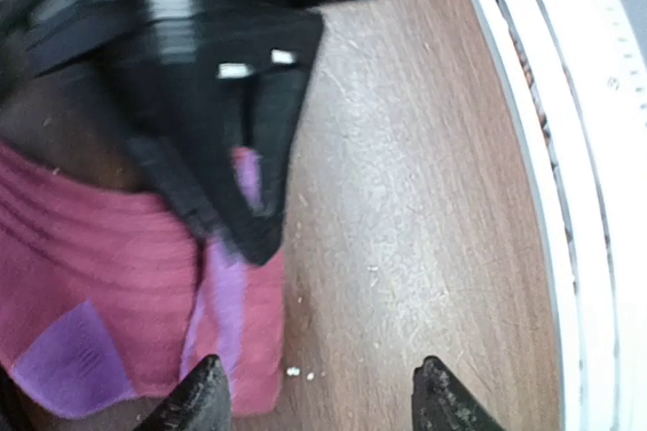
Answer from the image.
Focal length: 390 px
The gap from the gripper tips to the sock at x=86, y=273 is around 9.5 cm.
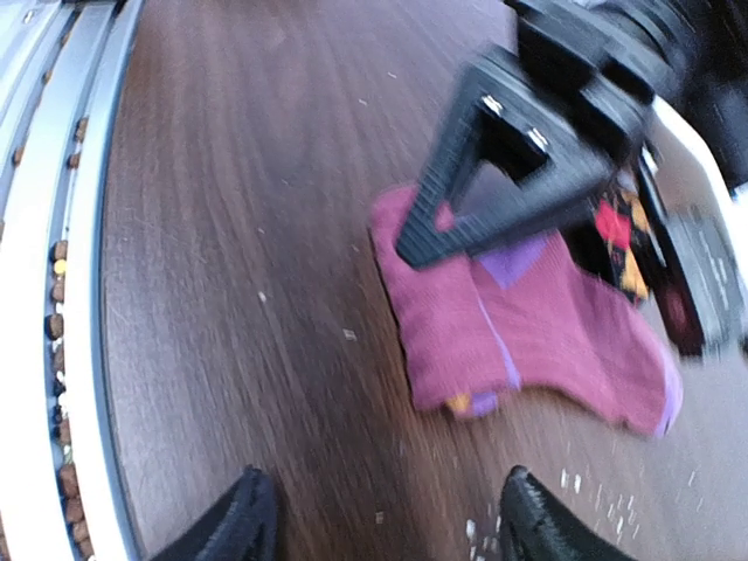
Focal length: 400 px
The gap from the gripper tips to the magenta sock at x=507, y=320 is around 9.8 cm.
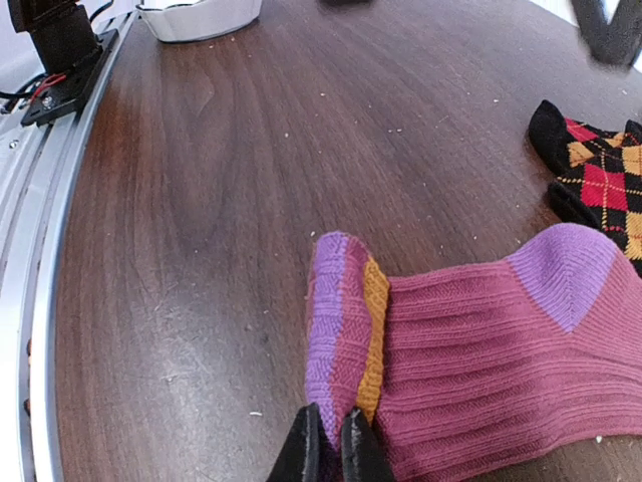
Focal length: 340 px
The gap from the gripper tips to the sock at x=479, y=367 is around 5.5 cm.
